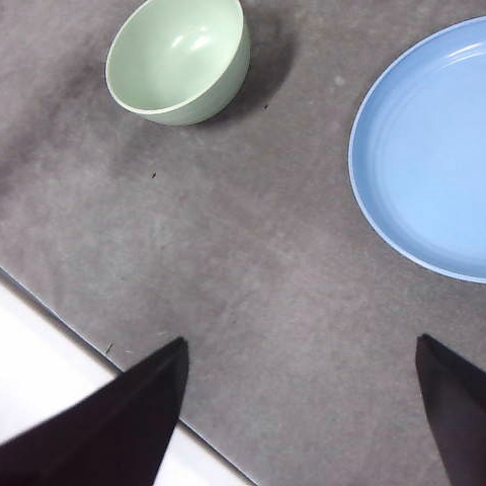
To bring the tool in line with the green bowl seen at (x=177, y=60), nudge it left.
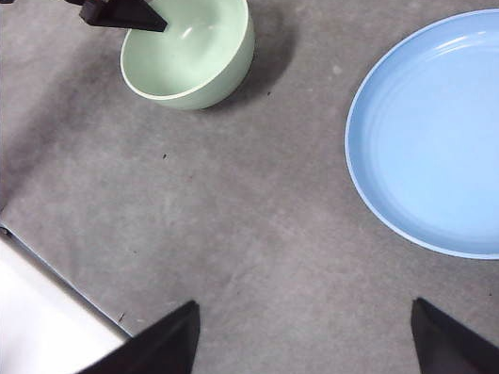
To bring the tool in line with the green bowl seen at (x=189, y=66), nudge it left.
